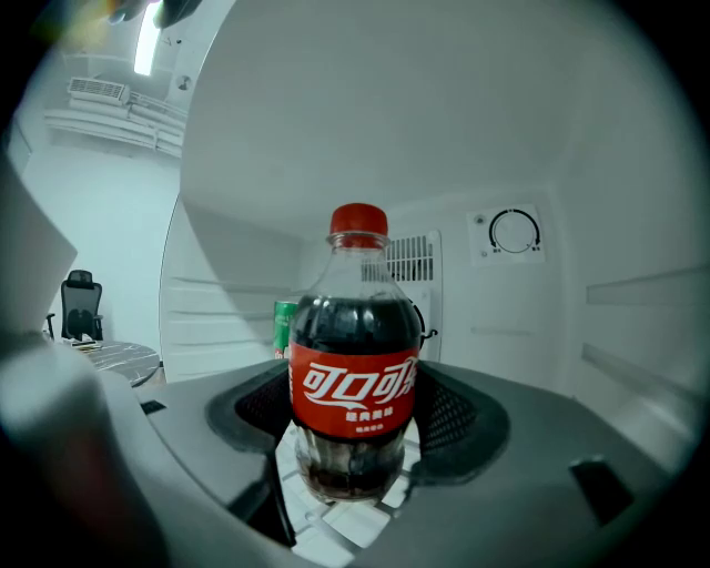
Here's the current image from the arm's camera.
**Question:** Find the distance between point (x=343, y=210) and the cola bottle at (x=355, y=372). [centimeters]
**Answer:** about 6.6 cm

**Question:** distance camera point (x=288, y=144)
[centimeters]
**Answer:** about 9.6 cm

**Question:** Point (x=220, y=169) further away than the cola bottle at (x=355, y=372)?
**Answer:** yes

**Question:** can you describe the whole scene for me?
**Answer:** it's a wide fisheye view into a pale fridge-like compartment, with a red-labelled cola bottle between two dark gripper jaws and a green can partly hidden behind it. there's a round dial and a vent on the back wall. off to the left you can see a room with a black office chair, a round marble-look table and a bright ceiling light.

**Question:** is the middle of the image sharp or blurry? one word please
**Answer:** sharp

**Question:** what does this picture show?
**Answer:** a gripper's dark jaws are around a cola bottle with a red cap and red label, inside what looks like a white fridge.

